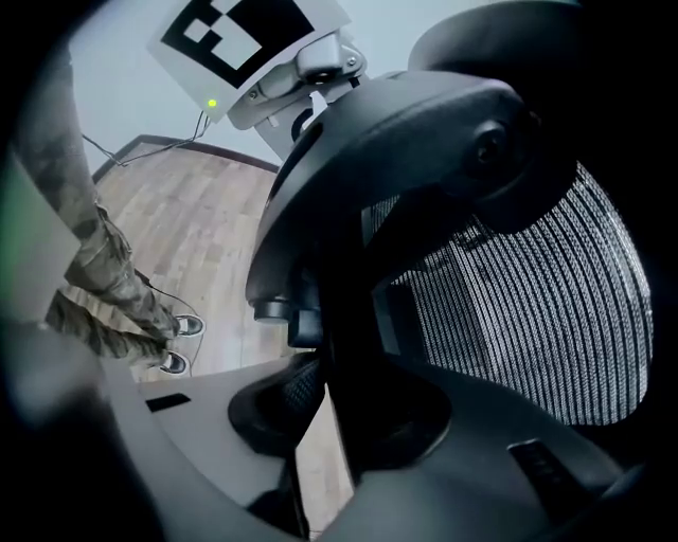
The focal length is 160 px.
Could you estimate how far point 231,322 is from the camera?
0.728 meters

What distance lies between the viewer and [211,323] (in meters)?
0.669

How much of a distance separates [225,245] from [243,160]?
101.5 centimetres

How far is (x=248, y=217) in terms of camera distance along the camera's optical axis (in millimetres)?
1055

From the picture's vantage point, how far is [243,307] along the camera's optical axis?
2.610ft

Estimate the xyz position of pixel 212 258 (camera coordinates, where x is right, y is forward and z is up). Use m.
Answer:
(-0.766, 0.805, 0.065)

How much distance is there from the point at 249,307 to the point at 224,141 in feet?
5.199

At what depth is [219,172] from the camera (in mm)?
1080

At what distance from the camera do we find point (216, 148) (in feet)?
3.599

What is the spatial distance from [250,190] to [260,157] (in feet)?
1.499

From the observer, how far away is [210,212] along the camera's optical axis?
906 mm

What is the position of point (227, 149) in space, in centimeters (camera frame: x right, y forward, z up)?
(-111.4, 115.2, 117.9)

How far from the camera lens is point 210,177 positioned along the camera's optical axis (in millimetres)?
1009

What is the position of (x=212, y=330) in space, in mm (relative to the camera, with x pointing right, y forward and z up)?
(-652, 656, -310)

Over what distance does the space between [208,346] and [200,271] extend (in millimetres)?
416

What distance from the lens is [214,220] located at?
902 mm
